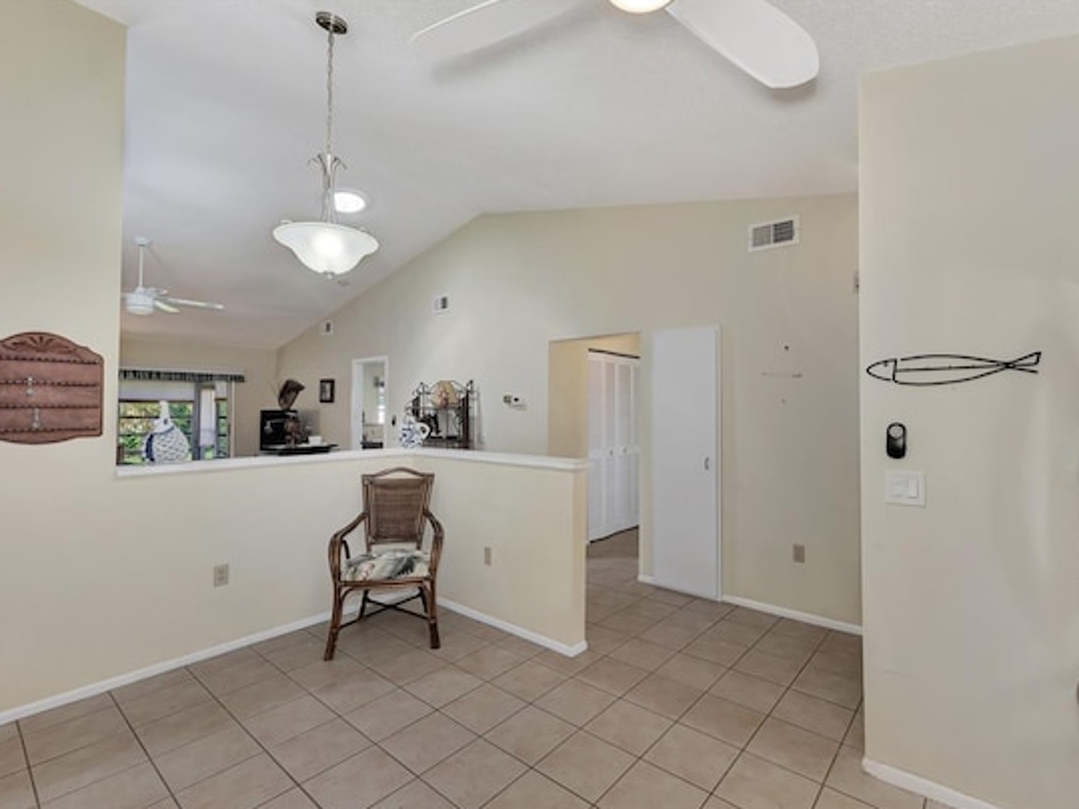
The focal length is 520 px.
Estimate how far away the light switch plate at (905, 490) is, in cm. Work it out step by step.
Endpoints: (885, 488), (925, 488)
Real span ≈ 14.7 cm
Span in the image = 925 - 885 = 40 px
Distance = focal length × real span / span in the image = 520 × 14.7 / 40 = 191.1 cm
